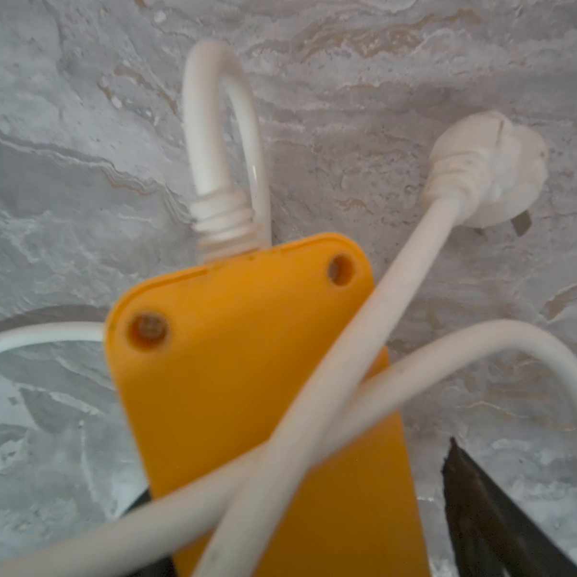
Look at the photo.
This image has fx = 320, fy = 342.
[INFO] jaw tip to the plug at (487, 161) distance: 9.7 cm.
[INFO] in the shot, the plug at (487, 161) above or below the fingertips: Above.
